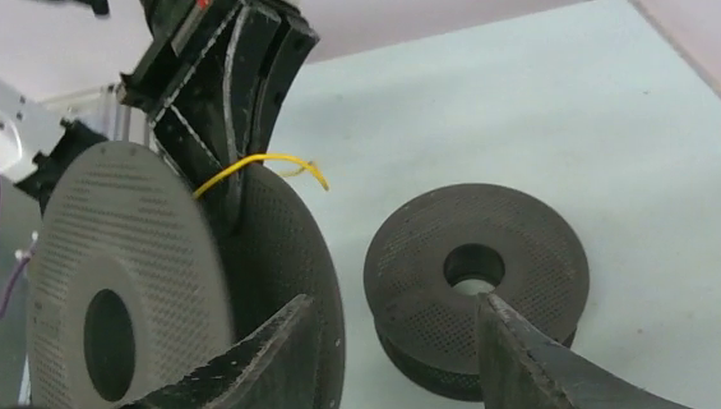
Prompt: Taking pixel x=320, y=370 as the reference, how far behind it is pixel x=244, y=240 in depth? Round it. Say it as you would aloud.
Response: Six centimetres

Prompt: Taking pixel x=521, y=276 as the reference, how far behind it is pixel x=402, y=139 in depth? Round it. Say it as you would aloud.
Response: Twenty-three centimetres

Prompt: Taking pixel x=401, y=233 as the reference, how far behind it is pixel x=560, y=63 in depth? Round it. Say it as you would aloud.
Response: Twenty-three centimetres

Prompt: Estimate the camera's range to pixel x=616, y=276. Round it. Say it as you would aloud.
Response: Fifty-three centimetres

Prompt: How far is pixel x=401, y=233 located from pixel x=320, y=370? Round it. Say it as you would aloud.
Response: Twenty-eight centimetres

Prompt: What's the distance between pixel x=521, y=276 and pixel x=616, y=276? Round it. Say it as you would aloud.
Response: Thirteen centimetres

